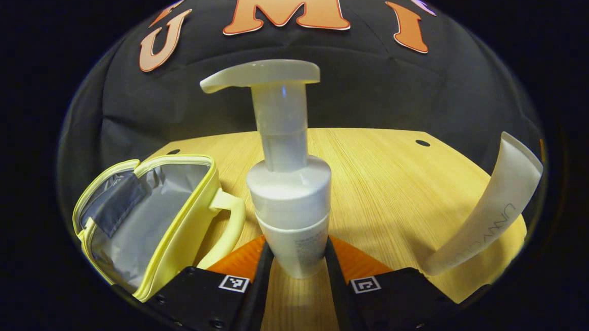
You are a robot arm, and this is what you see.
**Is the camera more than 5 centimetres away from the upright white pump bottle near (290, 188)?**
yes

**Out of the surface at (396, 123) and the wooden table near (382, 177), which one is the farther away?**
the surface at (396, 123)

**Does the gap between the lens and the surface at (242, 184) exceed 70 centimetres?**
no

**Order the surface at (220, 231) and the surface at (231, 182) by distance to the camera: which is closest?**
the surface at (220, 231)

**Along the viewing direction, how far away is the surface at (302, 264)?**
around 10.9 centimetres

**Please compute the straight-line distance between the upright white pump bottle near (290, 188) and the surface at (345, 62).**
around 49.5 centimetres

**whether the surface at (345, 62) is farther from the viewer than the surface at (186, 192)**
yes

**How far is the wooden table near (382, 177) located from the surface at (231, 182)?**
around 30.4 centimetres

